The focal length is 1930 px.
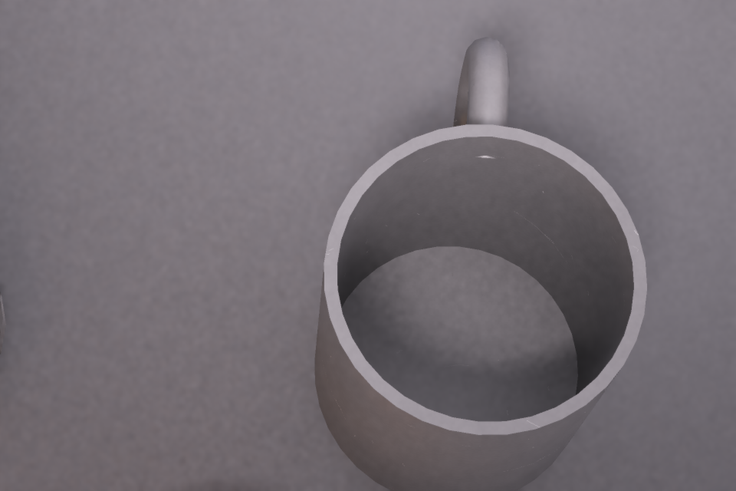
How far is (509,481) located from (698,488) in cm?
5.8

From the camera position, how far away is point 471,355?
1.705ft

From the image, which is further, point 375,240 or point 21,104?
point 21,104

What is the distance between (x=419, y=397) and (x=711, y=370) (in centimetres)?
8.1

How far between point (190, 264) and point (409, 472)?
3.57 inches

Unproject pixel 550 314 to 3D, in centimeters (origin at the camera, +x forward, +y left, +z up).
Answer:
(52.4, -5.0, -1.9)

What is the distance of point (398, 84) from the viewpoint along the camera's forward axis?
547mm

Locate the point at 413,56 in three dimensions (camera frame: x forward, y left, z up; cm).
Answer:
(55.0, -1.3, 5.4)

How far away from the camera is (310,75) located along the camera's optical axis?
54.7cm

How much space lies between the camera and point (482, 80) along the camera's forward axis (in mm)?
466

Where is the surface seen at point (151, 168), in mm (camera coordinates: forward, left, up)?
(536, 60, 21)

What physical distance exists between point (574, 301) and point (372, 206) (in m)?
0.073

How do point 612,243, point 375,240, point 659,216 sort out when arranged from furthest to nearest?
point 659,216 → point 375,240 → point 612,243

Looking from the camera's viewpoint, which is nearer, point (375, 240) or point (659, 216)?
point (375, 240)

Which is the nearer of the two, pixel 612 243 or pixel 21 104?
pixel 612 243

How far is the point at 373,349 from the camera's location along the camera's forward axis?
0.519 metres

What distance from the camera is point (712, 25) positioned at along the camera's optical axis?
55.8cm

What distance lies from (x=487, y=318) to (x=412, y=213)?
0.045 m

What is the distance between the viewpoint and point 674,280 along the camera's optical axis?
534mm

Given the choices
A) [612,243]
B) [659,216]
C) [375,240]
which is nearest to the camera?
[612,243]

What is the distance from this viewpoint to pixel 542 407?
51.6cm

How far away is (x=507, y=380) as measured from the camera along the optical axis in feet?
1.700

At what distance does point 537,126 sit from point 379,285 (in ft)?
0.219
